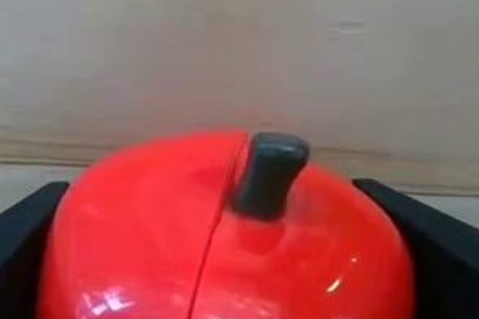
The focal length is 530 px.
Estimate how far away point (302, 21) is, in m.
0.110
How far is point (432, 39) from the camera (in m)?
0.109
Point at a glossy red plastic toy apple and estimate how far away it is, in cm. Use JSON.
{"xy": [227, 280], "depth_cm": 6.8}
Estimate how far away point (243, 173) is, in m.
0.072
